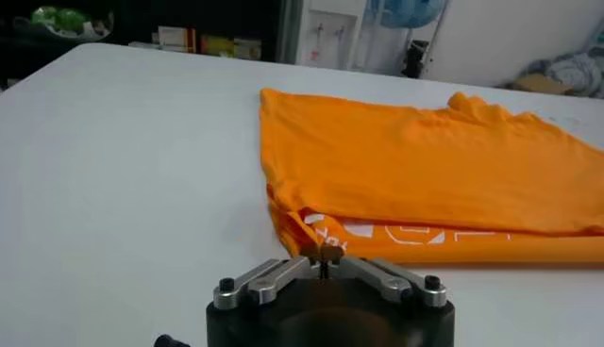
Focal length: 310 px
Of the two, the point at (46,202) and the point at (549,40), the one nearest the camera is the point at (46,202).
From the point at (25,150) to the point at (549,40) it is 9 ft.
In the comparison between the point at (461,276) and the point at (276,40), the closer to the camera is the point at (461,276).
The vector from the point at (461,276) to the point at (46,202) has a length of 1 ft.
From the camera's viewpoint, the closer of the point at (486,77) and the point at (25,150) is the point at (25,150).
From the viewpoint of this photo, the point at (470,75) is 7 ft away.
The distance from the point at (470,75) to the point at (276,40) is 4 ft.
